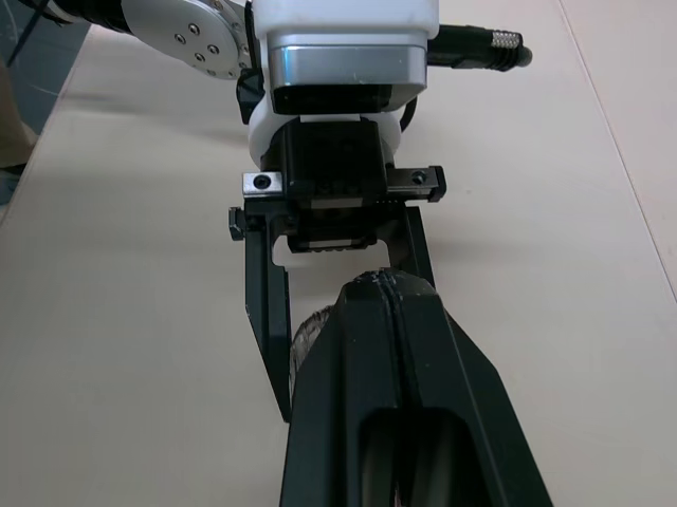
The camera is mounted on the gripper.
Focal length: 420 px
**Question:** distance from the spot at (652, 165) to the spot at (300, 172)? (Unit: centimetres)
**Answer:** roughly 28.8 centimeters

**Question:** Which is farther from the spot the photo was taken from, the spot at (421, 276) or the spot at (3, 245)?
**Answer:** the spot at (3, 245)

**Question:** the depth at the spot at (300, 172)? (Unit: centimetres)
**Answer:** roughly 13.7 centimeters

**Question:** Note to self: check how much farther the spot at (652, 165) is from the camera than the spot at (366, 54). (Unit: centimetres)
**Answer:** roughly 19.5 centimeters

